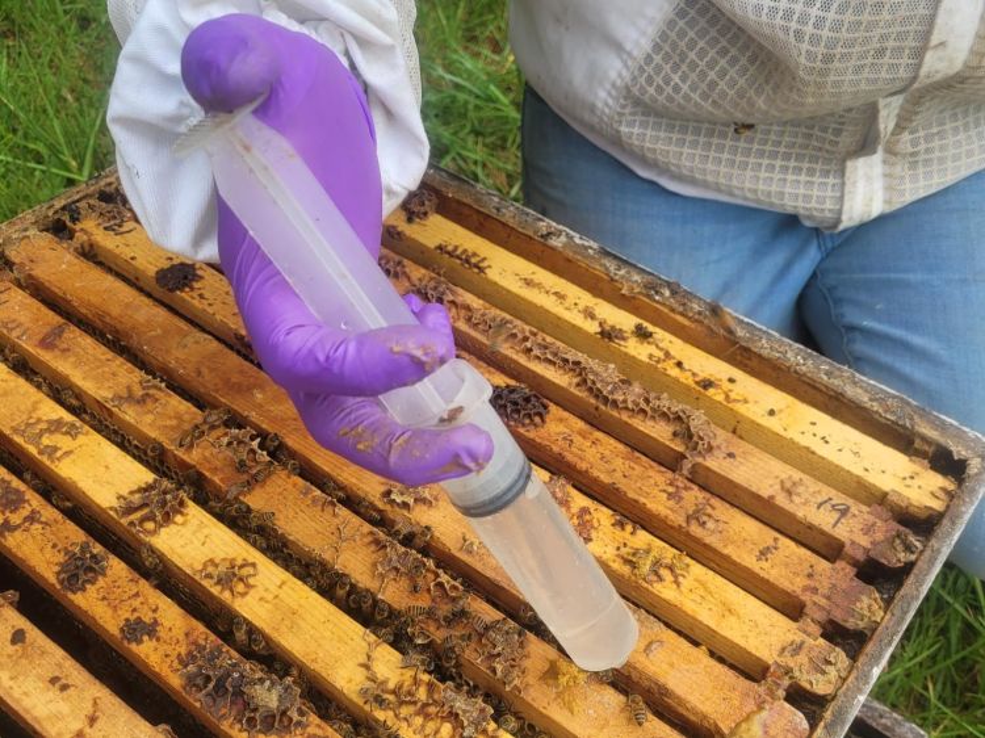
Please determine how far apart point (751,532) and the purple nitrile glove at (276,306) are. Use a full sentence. The real-world distance between point (751,532) and the purple nitrile glove at (276,306) is approximately 24.0 centimeters.
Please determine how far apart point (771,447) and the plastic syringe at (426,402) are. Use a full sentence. The real-world distance between point (771,447) and the plastic syringe at (426,402) is approximately 22.2 centimeters.
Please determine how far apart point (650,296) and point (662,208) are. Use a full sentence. The real-world distance between point (650,296) and point (662,208) is approximately 11.6 centimeters.
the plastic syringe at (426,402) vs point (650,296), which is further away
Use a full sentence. Checking the plastic syringe at (426,402) against point (650,296), the farther from the camera turns out to be point (650,296).
